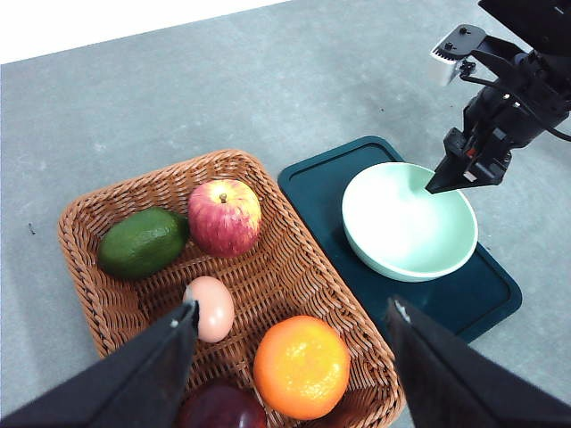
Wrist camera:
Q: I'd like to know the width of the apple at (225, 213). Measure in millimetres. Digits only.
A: 66
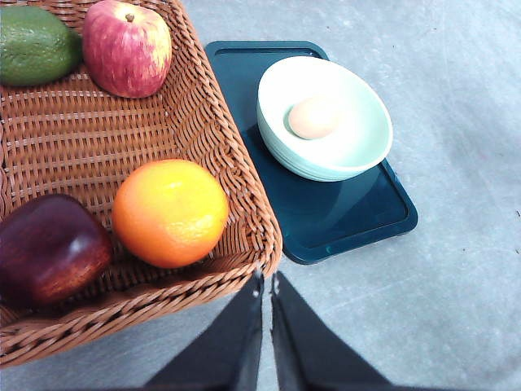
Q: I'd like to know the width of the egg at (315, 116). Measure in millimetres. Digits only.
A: 58
